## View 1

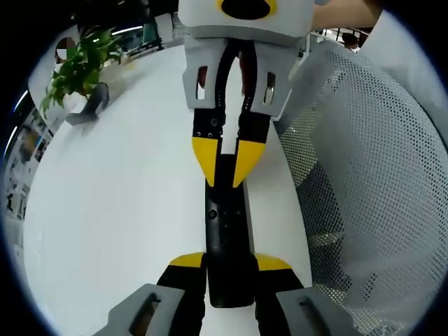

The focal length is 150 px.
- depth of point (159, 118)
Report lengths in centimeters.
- 22.3 centimetres.
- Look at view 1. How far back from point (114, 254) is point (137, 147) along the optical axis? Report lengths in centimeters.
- 7.6 centimetres.
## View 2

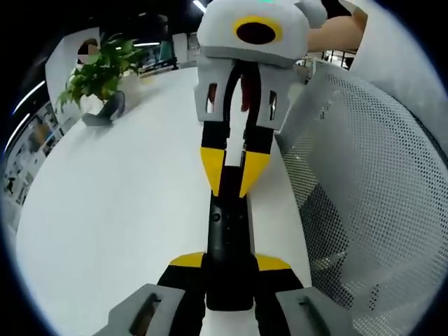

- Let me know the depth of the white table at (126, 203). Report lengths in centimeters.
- 15.7 centimetres.
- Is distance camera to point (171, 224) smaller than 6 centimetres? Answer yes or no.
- No.
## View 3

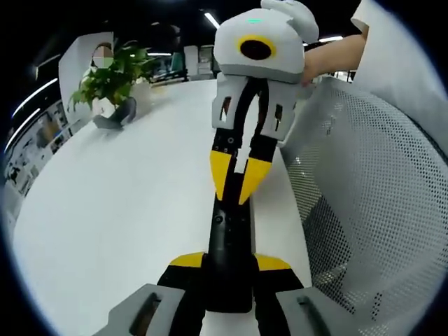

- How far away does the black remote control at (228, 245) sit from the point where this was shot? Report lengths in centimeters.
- 10.9 centimetres.
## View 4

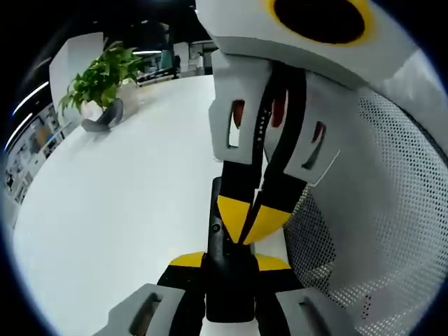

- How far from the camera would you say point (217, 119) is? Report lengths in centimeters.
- 6.8 centimetres.
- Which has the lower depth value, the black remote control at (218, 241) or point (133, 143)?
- The black remote control at (218, 241).
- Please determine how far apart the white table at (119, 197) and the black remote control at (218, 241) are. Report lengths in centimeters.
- 16.3 centimetres.
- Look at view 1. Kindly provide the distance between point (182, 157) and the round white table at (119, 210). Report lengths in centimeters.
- 10.9 centimetres.
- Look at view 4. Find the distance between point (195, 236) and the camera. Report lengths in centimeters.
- 13.8 centimetres.
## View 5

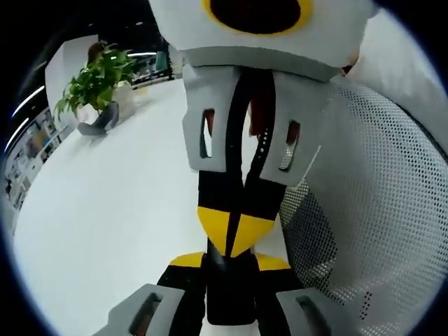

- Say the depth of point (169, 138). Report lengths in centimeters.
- 27.1 centimetres.
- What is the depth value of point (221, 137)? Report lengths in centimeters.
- 7.0 centimetres.
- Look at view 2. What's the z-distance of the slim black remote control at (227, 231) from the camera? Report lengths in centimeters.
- 11.8 centimetres.
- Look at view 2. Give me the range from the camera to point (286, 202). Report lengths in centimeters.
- 16.1 centimetres.
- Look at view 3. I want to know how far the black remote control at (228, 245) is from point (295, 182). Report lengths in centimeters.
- 15.8 centimetres.
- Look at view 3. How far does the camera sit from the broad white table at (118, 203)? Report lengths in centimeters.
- 16.3 centimetres.
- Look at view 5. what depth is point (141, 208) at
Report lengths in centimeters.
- 15.8 centimetres.
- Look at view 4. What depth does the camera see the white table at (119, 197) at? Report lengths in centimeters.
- 16.8 centimetres.
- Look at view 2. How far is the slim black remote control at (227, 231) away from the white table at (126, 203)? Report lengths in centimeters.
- 14.2 centimetres.
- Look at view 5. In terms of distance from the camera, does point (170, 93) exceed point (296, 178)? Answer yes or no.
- Yes.
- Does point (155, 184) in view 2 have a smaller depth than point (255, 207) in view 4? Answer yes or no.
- No.
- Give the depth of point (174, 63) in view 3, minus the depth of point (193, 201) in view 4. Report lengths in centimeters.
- 92.0 centimetres.
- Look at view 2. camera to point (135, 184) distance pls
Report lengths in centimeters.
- 17.7 centimetres.
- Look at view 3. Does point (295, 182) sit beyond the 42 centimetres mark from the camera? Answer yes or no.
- No.
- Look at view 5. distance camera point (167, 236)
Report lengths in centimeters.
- 13.6 centimetres.
